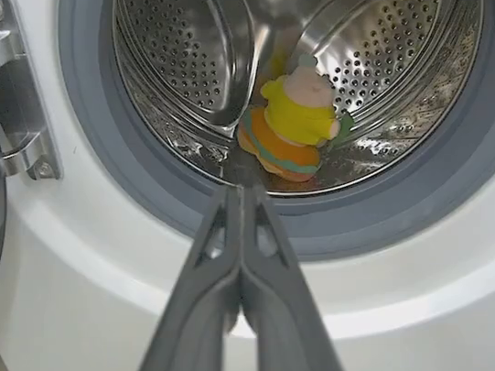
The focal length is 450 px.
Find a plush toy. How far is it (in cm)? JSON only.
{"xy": [287, 127], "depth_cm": 63.7}
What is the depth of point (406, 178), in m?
0.403
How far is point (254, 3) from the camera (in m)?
0.647
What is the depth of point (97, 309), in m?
0.413
